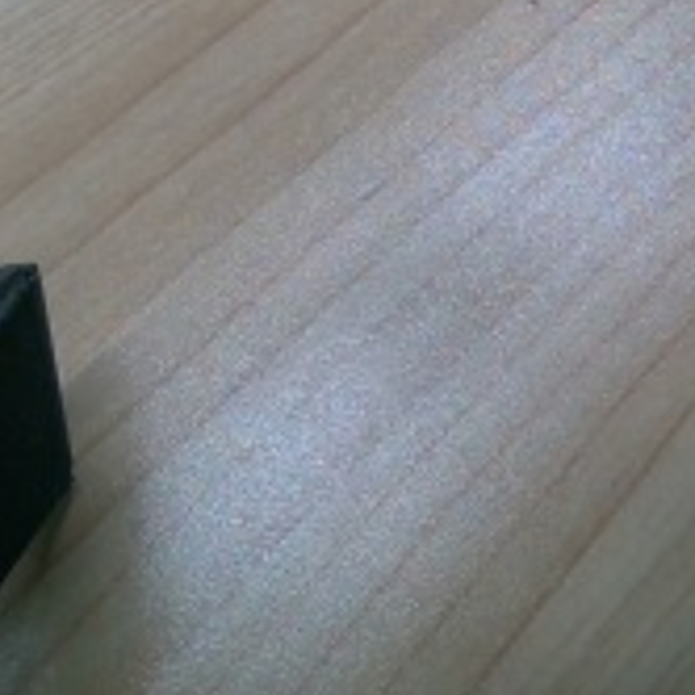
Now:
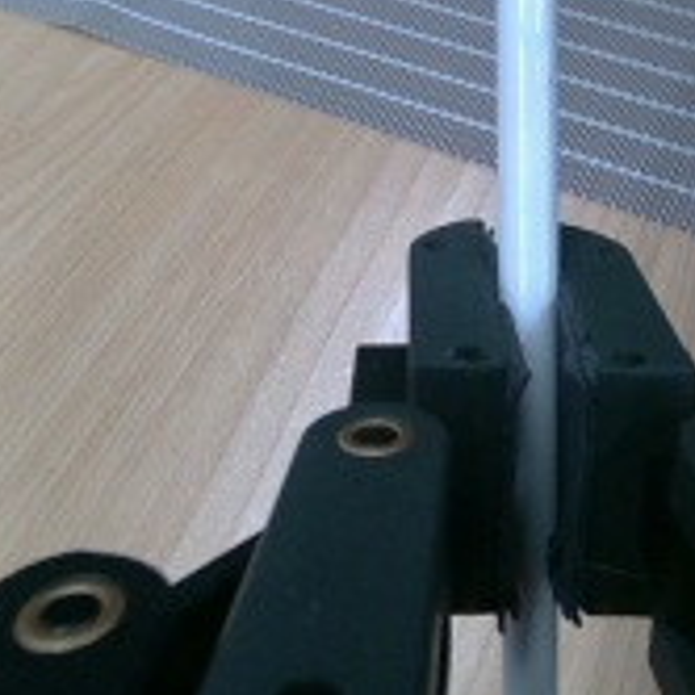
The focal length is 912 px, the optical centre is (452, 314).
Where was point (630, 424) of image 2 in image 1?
on the gripper
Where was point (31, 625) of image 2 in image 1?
on the gripper
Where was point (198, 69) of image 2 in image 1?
out of view
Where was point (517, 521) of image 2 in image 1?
on the gripper
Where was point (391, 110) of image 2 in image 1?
out of view
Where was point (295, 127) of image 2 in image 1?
out of view
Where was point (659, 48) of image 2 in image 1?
out of view
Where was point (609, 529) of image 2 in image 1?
on the gripper
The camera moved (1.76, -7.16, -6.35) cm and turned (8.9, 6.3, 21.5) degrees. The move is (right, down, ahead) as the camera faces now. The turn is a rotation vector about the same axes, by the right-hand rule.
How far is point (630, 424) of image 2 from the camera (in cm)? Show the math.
Match in image 1: it moves with the camera, so can't triangulate
Estimated depth ≈ 8.2 cm
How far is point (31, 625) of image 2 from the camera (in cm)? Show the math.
Match in image 1: it moves with the camera, so can't triangulate
Estimated depth ≈ 6.0 cm
